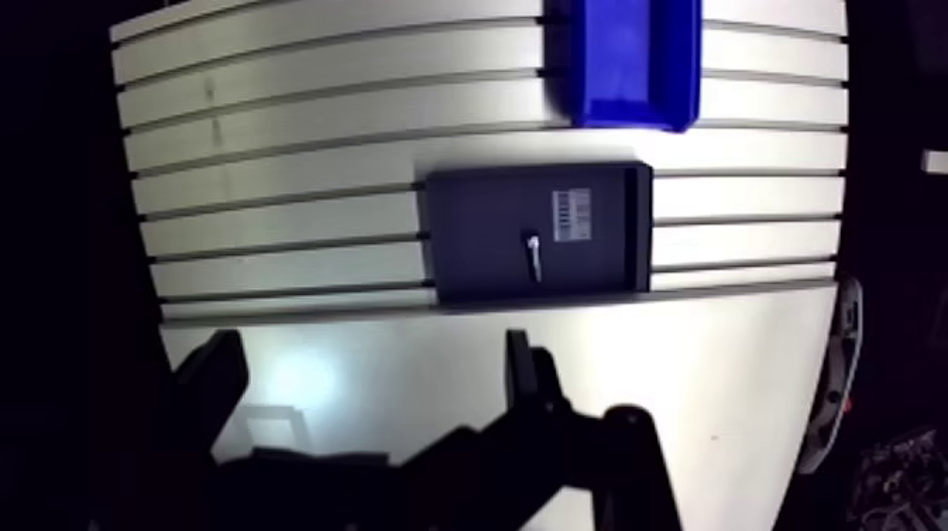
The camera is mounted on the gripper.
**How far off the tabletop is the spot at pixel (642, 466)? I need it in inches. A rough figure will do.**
17 inches

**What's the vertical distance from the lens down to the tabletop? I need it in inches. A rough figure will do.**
20 inches

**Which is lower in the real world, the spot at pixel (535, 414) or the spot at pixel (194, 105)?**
The spot at pixel (194, 105)

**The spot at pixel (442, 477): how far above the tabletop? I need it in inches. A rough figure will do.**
17 inches

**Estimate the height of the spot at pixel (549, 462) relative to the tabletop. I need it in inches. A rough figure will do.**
16 inches

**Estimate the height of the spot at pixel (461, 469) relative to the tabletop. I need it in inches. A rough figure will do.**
17 inches

